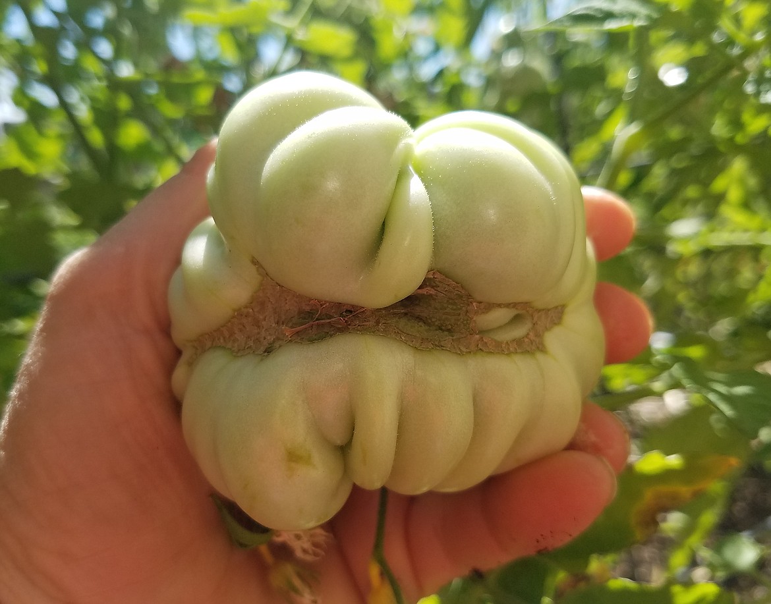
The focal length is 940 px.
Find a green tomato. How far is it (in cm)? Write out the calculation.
Pixel: (379, 303)
Opposite edges: (190, 448), (563, 158)
Apparent size = √((563 − 190)² + (448 − 158)²) = 472 px
True size ≈ 11.0 cm
Depth = focal length × true size ÷ apparent size = 940 × 11.0 ÷ 472 = 21.9 cm
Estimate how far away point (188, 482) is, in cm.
28.0
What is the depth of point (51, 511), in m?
0.263
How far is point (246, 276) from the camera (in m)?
0.230
